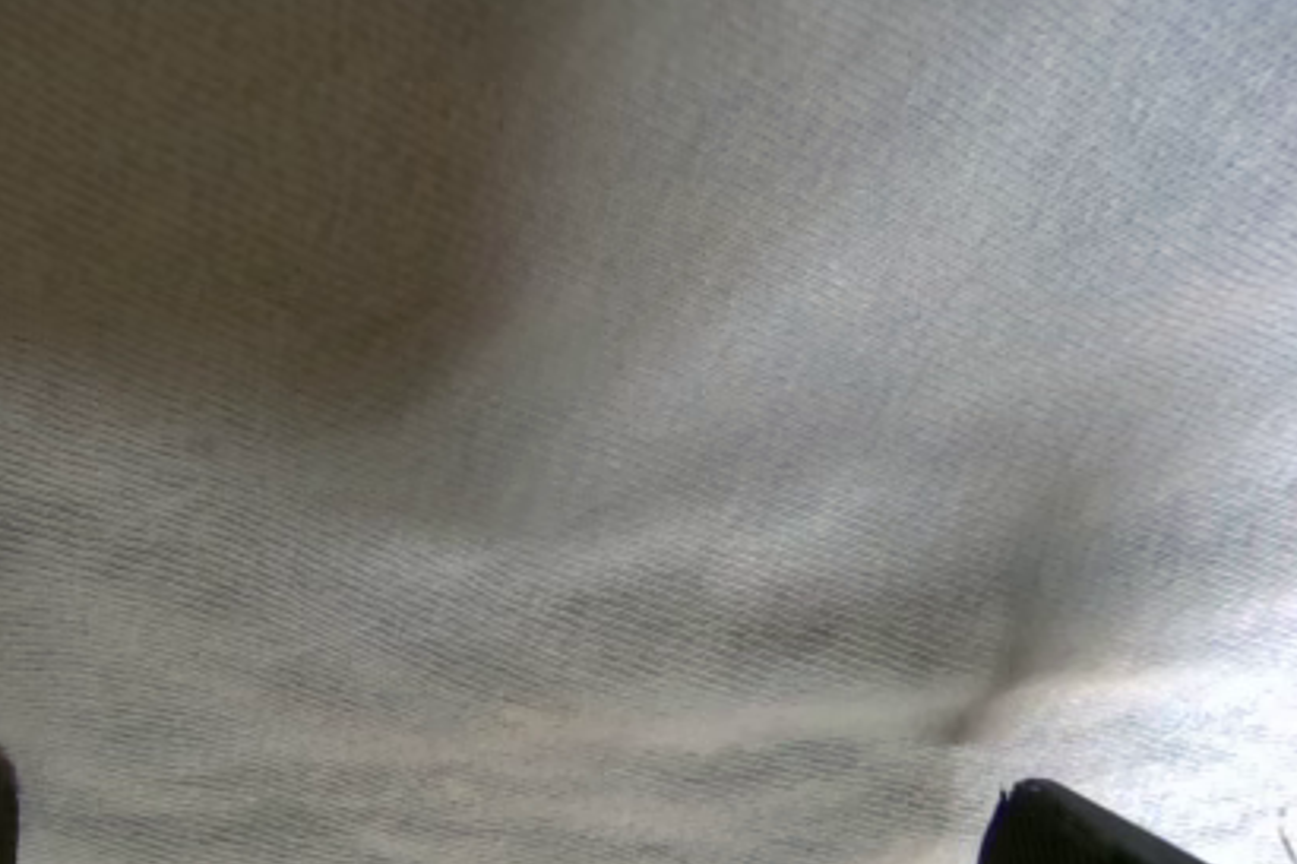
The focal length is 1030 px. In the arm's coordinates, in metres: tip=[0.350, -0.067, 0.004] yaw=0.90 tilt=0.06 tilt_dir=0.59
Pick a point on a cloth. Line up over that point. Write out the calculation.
Cloth: at (570, 381)
Spot straight below the gripper: (492, 759)
Error right in the picture ≈ 0.005 m
Error up in the picture ≈ 0.041 m
Picture right, in the arm's axes = (cos(yaw), sin(yaw)) = (cos(0.90), sin(0.90)) = (0.622, 0.783)
Picture up, in the arm's axes = (-sin(yaw), cos(yaw)) = (-0.783, 0.622)
Move = error right × picture right + error up × picture up = 0.005 × (0.622, 0.783) + 0.041 × (-0.783, 0.622) = (-0.029, 0.029) m
Goal = tip + move = (0.350, -0.067) + (-0.029, 0.029) = (0.321, -0.038) m
Length of the move = √((-0.029)² + 0.029²) = 0.041 m
Lined up to begin with (within 0.02 m)? 0.041 ≥ 0.02, so no
